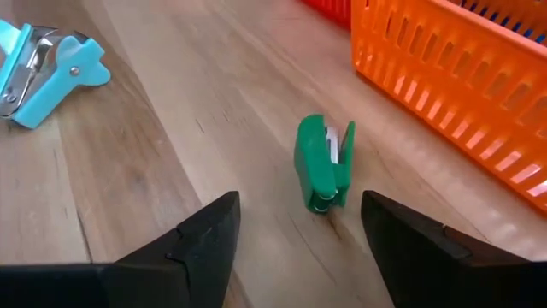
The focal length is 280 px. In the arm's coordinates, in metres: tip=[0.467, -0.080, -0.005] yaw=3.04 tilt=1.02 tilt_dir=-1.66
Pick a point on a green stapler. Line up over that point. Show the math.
Green stapler: pixel (324, 162)
Where the gripper would land: (305, 201)
Gap right in the image ≈ 0.007 m
Gap up in the image ≈ 0.011 m
Image right, in the arm's axes = (cos(yaw), sin(yaw)) = (cos(3.04), sin(3.04)) = (-0.995, 0.101)
Image up, in the arm's axes = (-sin(yaw), cos(yaw)) = (-0.101, -0.995)
Move = gap right · image right + gap up · image up = 0.007 · (-0.995, 0.101) + 0.011 · (-0.101, -0.995) = (-0.008, -0.010) m
Target = tip + move = (0.467, -0.080) + (-0.008, -0.010) = (0.459, -0.090) m
Length of the move = √((-0.008)² + (-0.010)²) = 0.013 m
Already lined up (within 0.02 m)? 0.013 < 0.02, so yes
